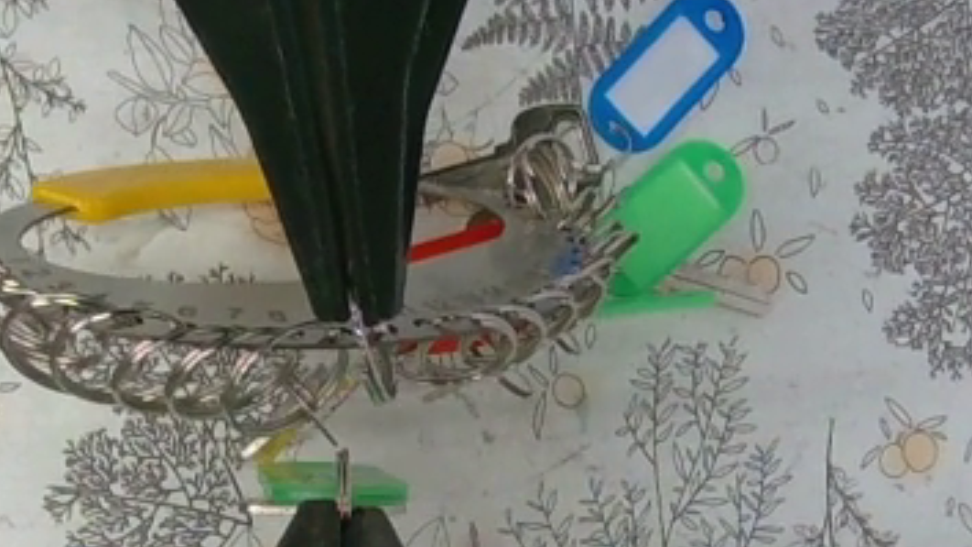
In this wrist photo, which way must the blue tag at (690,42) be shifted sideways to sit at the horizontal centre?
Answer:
left
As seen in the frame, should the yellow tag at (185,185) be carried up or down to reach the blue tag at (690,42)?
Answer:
up
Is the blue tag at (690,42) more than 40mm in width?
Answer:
no
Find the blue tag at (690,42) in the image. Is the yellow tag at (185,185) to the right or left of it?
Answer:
left
